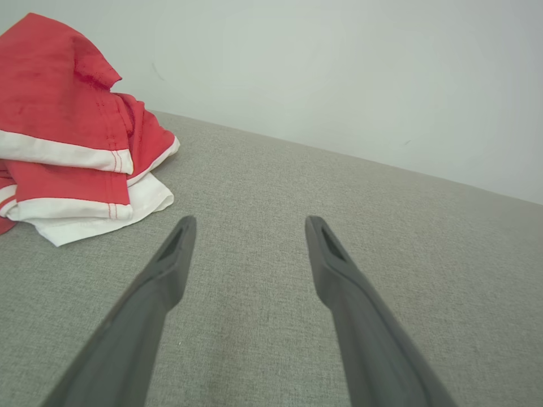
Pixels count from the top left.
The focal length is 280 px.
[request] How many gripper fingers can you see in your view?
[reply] I can see two gripper fingers.
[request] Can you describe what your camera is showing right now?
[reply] My two dark gripper fingers reach over a grey fabric-like surface, with a folded red and white cloth at the upper left and a pale wall behind.
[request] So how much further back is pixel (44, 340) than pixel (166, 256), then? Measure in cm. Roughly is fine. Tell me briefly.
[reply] About 7cm.
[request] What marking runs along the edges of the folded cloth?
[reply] White bands run along the edges of the cloth.
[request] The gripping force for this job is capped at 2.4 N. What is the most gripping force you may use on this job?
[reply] I may use at most 2.4 N of gripping force.
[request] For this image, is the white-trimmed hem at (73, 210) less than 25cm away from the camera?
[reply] yes
